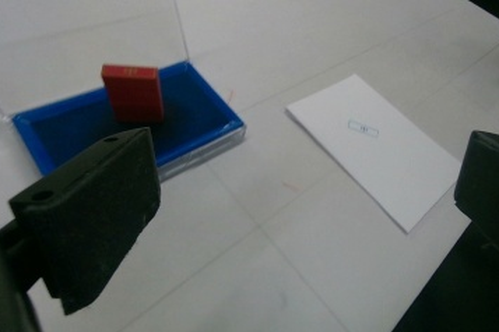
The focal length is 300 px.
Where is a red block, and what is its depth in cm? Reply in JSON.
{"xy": [133, 94], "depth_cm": 19.8}
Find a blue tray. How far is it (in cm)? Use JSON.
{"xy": [201, 122], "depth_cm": 23.4}
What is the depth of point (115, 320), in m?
0.16
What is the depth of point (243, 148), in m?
0.25
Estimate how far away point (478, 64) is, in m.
0.41
